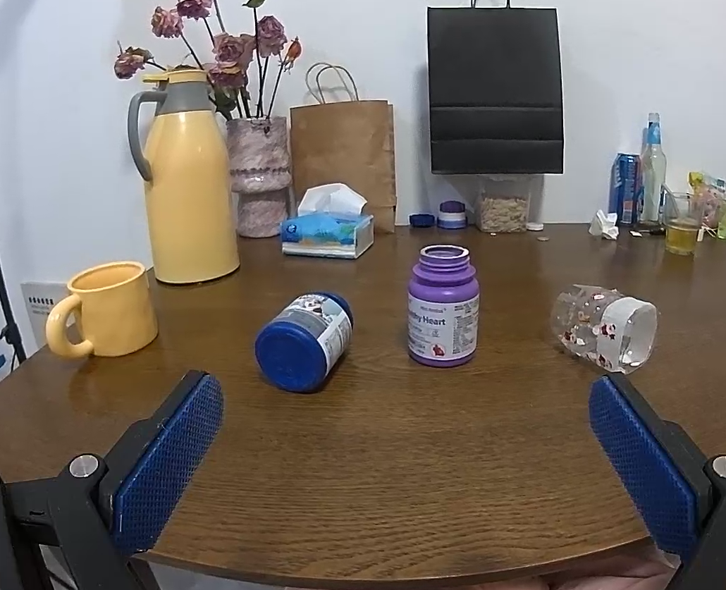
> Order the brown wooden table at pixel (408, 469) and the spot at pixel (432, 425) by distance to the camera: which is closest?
The brown wooden table at pixel (408, 469).
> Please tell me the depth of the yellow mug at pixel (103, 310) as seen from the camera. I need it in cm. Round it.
Around 39 centimetres.
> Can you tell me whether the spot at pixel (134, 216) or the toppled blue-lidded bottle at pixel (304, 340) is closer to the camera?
The toppled blue-lidded bottle at pixel (304, 340).
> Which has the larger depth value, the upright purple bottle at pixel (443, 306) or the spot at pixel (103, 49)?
The spot at pixel (103, 49).
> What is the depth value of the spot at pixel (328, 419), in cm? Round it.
Around 32 centimetres.
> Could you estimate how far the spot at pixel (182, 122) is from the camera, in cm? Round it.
Around 54 centimetres.
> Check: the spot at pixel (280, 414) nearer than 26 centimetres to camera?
No.
